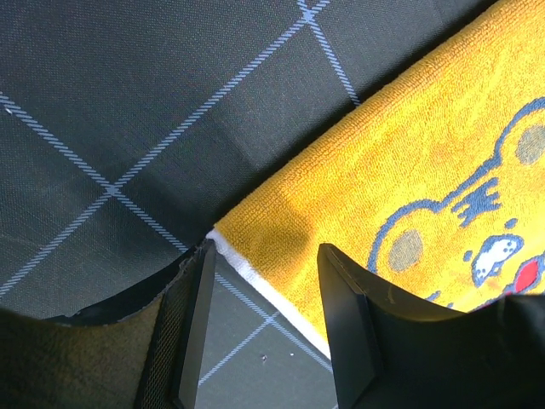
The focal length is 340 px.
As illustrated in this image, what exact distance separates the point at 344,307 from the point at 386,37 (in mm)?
120

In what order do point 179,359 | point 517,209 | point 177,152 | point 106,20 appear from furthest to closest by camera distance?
point 517,209, point 177,152, point 106,20, point 179,359

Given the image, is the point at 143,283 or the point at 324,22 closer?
the point at 143,283

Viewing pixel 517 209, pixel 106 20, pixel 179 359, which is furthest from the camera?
pixel 517 209

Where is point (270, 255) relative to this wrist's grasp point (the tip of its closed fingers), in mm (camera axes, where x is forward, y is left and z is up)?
(10, -2, -5)

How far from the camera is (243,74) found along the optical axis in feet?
0.436

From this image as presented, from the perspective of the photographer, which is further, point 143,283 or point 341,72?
point 341,72

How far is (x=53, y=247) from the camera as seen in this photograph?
132 millimetres

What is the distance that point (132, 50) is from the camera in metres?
0.117

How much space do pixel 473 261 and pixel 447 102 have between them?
0.111m

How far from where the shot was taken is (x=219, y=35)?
0.124 metres

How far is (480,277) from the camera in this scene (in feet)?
0.737

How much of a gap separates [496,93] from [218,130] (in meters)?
0.145

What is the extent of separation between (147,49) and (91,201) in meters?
0.061

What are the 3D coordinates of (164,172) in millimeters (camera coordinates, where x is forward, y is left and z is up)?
(136, 44, 14)

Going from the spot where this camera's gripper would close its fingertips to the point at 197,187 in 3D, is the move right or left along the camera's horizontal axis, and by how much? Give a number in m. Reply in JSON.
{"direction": "left", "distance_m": 0.029}

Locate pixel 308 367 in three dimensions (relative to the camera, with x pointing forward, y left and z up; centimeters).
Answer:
(21.6, -2.3, -10.4)

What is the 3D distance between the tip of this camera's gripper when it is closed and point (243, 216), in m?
0.017

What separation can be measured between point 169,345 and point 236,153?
0.084 m

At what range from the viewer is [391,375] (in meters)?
0.066

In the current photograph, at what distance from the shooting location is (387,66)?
153 mm

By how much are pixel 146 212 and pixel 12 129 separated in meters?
0.054

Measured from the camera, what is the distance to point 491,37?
0.154 metres

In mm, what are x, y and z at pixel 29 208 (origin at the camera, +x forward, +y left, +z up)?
(124, 92, -1)

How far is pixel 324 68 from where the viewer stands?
0.143 metres

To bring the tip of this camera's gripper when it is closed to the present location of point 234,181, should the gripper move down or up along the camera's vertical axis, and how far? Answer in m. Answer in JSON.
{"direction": "up", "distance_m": 0.029}
